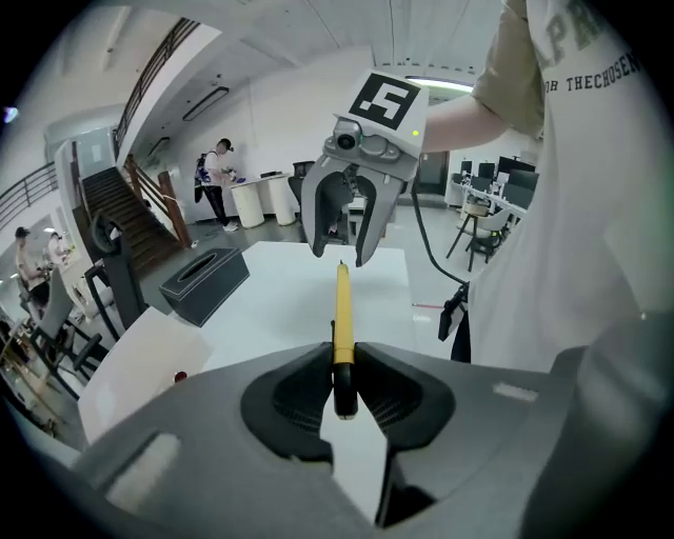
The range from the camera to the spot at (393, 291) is 13.9 inches.
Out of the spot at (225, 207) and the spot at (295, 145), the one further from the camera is the spot at (225, 207).
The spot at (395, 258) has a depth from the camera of 18.3 inches.
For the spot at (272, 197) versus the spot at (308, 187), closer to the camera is the spot at (308, 187).
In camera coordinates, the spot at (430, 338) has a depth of 39.4 inches.
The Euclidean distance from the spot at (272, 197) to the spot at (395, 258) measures 90.1 inches.
